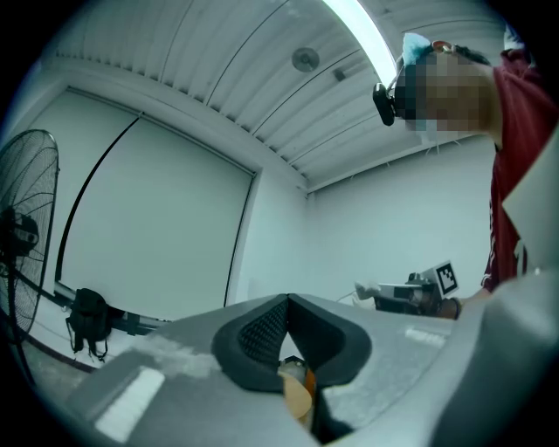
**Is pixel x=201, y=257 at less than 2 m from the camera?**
yes

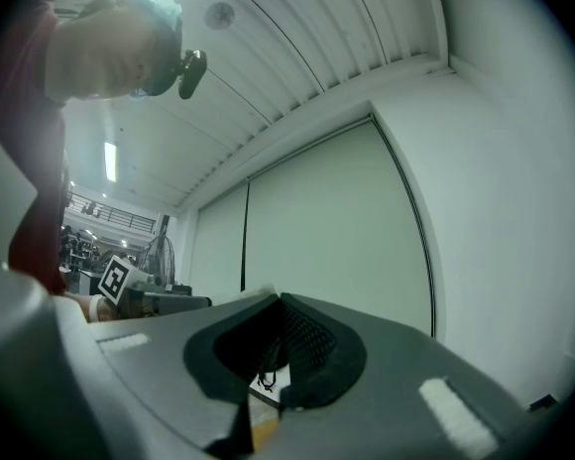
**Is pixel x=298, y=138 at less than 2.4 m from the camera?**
yes

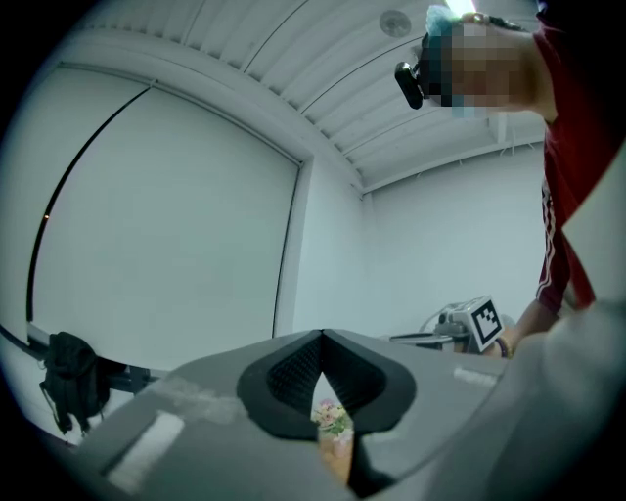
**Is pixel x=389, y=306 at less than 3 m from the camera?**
yes

